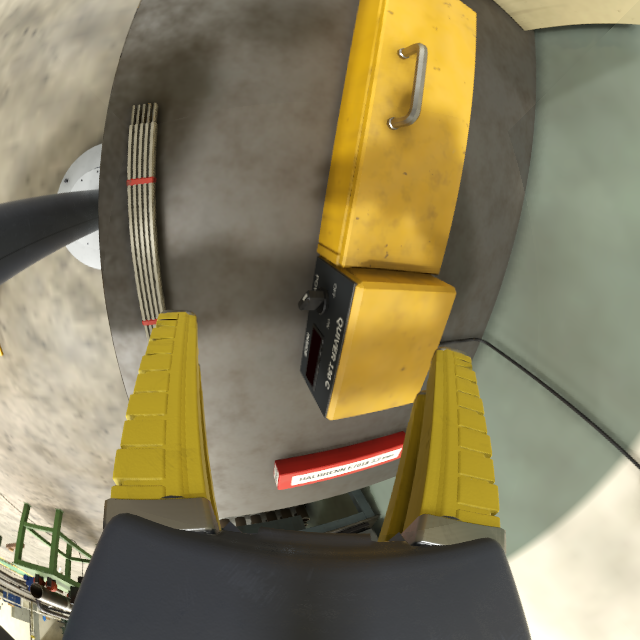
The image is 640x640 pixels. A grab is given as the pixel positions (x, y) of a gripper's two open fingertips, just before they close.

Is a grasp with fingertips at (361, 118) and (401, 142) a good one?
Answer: No

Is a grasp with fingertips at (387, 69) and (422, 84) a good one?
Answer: Yes

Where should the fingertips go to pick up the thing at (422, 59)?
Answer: [[378, 101], [419, 121]]

